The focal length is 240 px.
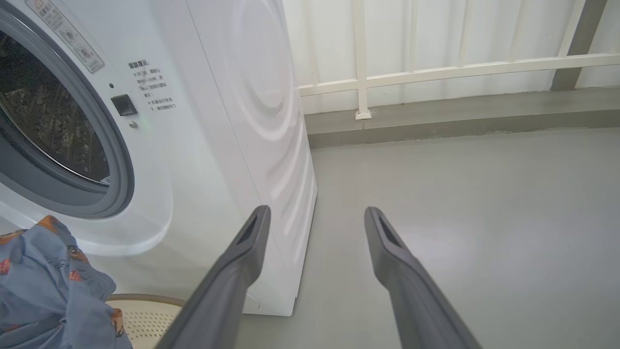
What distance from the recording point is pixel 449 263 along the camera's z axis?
492mm

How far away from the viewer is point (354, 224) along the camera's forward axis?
63.3 cm

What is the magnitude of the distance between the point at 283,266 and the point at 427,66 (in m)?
0.911

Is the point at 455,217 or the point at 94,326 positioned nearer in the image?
the point at 94,326

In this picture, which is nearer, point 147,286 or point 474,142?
point 147,286

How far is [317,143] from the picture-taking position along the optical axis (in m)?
0.985

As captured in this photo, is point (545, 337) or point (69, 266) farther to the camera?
point (545, 337)

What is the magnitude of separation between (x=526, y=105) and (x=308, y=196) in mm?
918

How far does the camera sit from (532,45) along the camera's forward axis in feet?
2.673

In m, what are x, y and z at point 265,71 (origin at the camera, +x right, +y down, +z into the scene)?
(-0.069, -0.161, 0.371)

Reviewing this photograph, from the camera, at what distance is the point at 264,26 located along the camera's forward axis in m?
0.369

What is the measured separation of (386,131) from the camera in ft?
3.019

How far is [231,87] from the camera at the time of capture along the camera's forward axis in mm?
277

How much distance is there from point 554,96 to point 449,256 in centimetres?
91.7

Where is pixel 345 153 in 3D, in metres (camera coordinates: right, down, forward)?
(0.142, -0.079, 0.933)

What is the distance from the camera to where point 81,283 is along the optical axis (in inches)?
10.13

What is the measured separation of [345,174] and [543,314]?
57.4 cm
